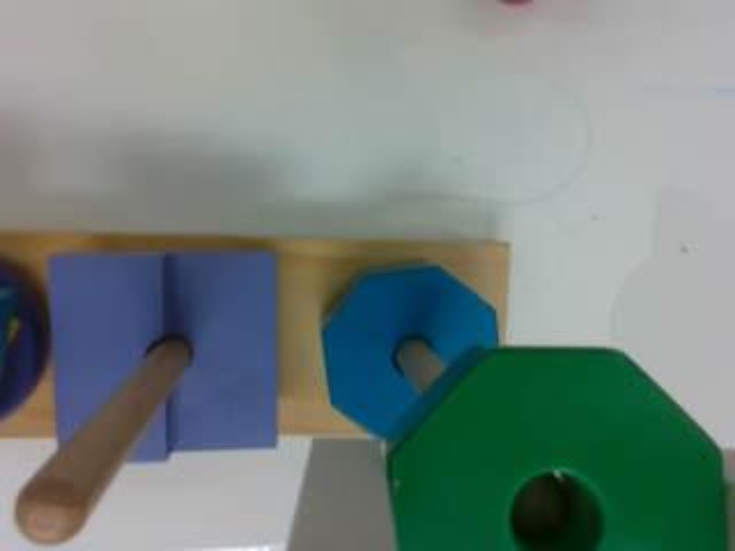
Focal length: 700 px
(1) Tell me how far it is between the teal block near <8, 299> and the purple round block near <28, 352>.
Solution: roughly 4.4 cm
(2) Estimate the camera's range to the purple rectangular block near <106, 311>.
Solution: 25.5 cm, roughly.
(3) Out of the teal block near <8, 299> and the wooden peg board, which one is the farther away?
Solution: It's the wooden peg board.
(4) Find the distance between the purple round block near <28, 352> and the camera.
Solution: That's 28.2 cm.
